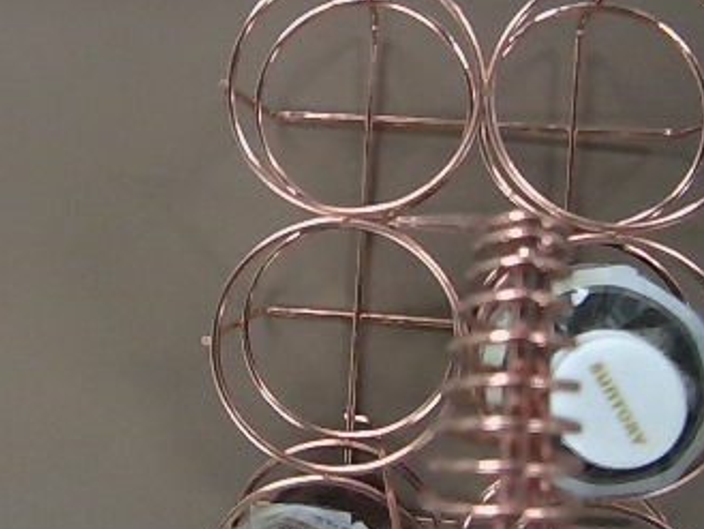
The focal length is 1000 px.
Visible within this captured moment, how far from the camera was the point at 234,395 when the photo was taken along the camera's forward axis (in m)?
0.451

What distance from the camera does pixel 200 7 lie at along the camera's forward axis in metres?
0.449

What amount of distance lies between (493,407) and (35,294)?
0.247 metres

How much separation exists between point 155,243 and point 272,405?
9.1cm

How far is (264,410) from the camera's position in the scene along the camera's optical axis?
1.477 feet

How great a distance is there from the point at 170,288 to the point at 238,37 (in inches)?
4.67

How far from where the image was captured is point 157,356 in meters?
0.450

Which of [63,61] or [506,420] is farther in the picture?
[63,61]

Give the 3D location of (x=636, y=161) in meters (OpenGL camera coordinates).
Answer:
(0.124, 0.045, -0.447)

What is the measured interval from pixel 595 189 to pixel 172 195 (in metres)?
0.189

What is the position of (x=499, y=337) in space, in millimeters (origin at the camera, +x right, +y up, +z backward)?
(41, -20, -286)

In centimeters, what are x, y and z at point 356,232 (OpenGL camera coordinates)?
(0.2, 1.5, -44.9)

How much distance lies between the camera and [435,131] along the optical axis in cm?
44.8

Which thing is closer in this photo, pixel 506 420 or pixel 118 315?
pixel 506 420

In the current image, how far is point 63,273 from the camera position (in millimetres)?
451

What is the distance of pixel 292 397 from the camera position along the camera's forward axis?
0.450m

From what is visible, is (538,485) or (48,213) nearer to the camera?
(538,485)

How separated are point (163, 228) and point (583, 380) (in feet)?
0.747

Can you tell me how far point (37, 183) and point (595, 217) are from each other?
253 millimetres

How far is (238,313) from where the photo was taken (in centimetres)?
45.1

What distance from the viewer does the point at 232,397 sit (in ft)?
1.480
